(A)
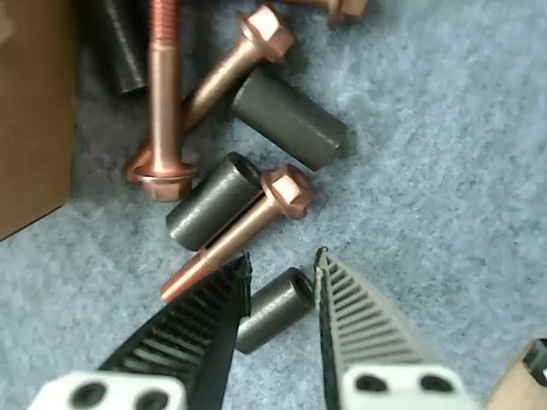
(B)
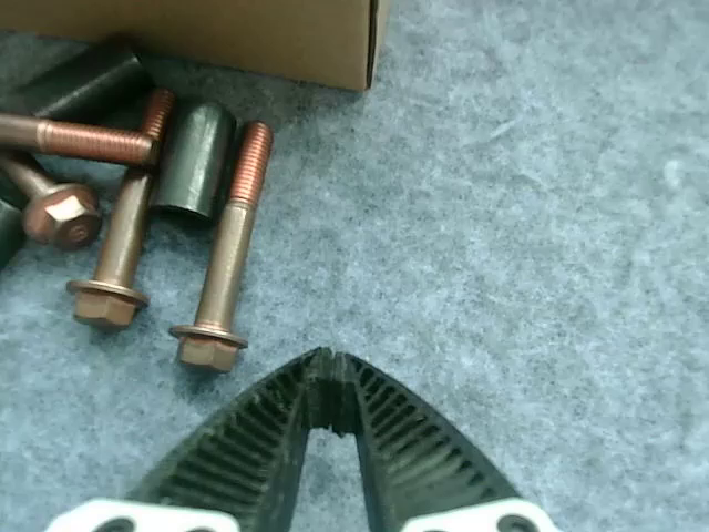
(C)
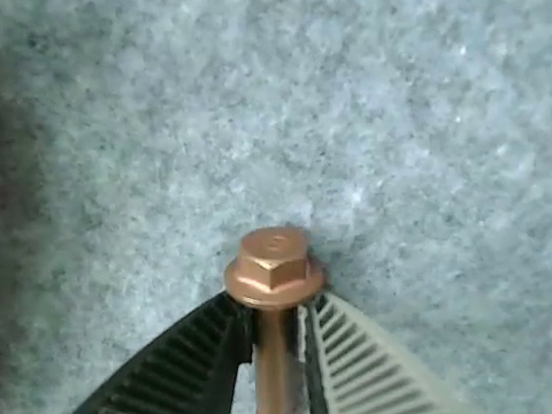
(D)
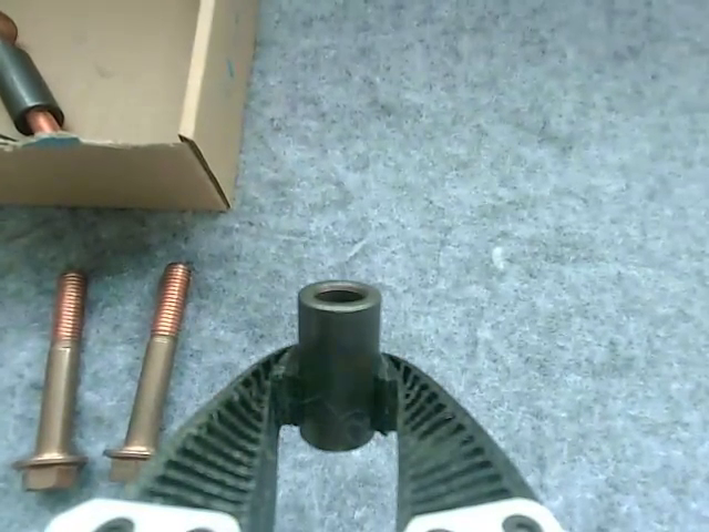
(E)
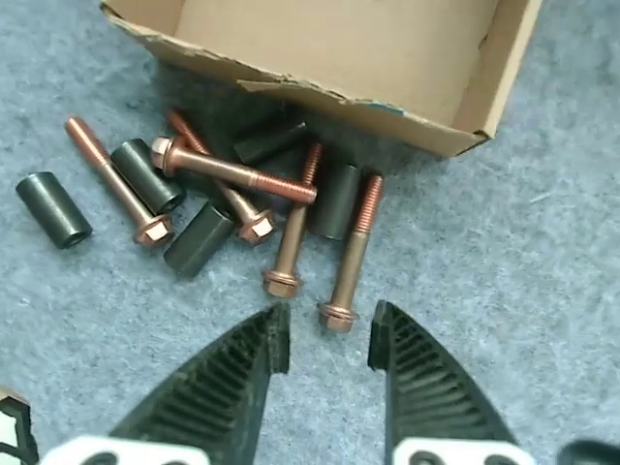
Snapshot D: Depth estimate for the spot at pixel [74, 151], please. Estimated at 155 millimetres.
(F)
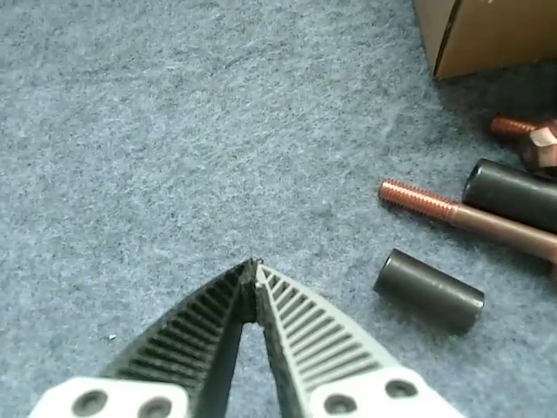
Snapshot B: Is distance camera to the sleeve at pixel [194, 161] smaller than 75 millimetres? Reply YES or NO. NO
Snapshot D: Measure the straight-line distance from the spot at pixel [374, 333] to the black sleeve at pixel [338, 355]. The distance is about 9 millimetres.
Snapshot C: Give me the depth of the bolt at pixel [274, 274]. Its depth is about 104 millimetres.
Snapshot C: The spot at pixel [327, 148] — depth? Roughly 109 millimetres from the viewpoint.
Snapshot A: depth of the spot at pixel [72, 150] Close to 144 millimetres.
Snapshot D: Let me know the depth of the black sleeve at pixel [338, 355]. Maybe 108 millimetres.
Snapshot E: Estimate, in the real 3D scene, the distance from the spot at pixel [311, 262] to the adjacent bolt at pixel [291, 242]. Roughly 17 millimetres.
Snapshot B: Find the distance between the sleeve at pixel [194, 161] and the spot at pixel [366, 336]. It's about 70 millimetres.
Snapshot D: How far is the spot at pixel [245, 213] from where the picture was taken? 201 millimetres from the camera.
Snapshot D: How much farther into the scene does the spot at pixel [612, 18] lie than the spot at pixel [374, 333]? Just about 125 millimetres.
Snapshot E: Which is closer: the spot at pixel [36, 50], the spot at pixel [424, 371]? Pretty sure it's the spot at pixel [424, 371].
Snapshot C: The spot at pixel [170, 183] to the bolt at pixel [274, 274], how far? Best guess: 31 millimetres.
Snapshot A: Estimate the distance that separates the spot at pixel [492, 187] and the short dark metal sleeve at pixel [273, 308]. Looks like 86 millimetres.
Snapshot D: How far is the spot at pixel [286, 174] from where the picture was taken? Depth: 207 millimetres.
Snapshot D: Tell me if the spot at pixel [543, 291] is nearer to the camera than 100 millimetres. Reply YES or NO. NO
